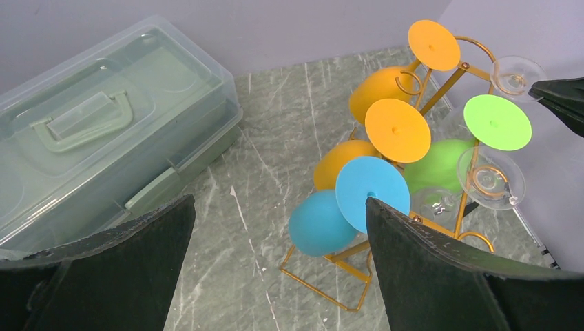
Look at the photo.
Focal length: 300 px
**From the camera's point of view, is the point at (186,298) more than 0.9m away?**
No.

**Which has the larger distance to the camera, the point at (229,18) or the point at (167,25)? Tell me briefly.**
The point at (229,18) is deeper.

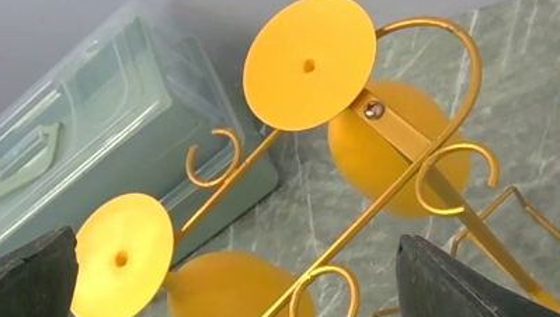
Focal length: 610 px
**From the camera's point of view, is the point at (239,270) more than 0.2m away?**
Yes.

